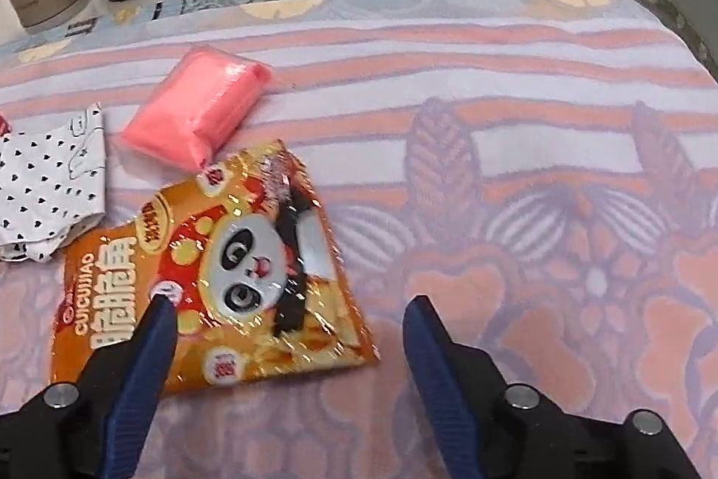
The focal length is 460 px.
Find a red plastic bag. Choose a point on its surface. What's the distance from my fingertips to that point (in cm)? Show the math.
Where the fingertips would meet: pixel (297, 322), depth ≈ 12.9 cm
Red plastic bag: pixel (206, 96), depth ≈ 18.8 cm
Forward = object depth - fingertip depth = 18.8 - 12.9 = 5.9 cm
Right of the fingertips ≈ -3.8 cm
Down from the fingertips ≈ -7.8 cm
Distance = √(forward² + right² + down²) = √(5.9² + (-3.8)² + (-7.8)²) = 10.5 cm
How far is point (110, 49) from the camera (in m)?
0.275
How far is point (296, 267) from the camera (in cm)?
14.4
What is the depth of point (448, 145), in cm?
17.0
